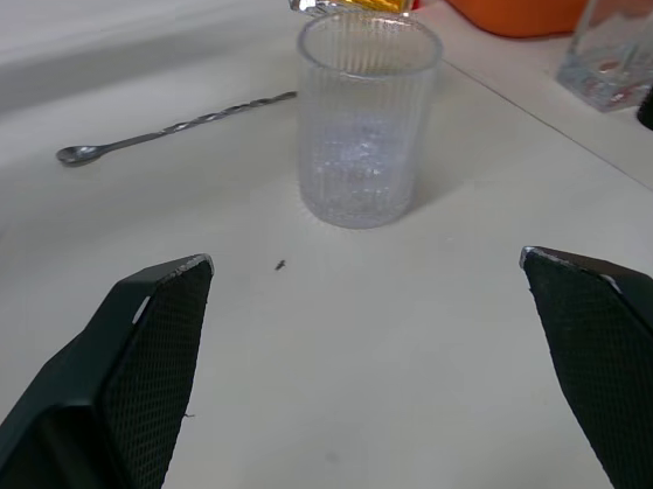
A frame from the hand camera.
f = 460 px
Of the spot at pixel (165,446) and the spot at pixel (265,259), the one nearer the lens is the spot at pixel (165,446).
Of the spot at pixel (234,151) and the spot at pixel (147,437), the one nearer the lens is the spot at pixel (147,437).
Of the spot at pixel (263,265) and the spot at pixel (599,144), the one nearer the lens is the spot at pixel (263,265).
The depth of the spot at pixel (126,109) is 12.5 inches.
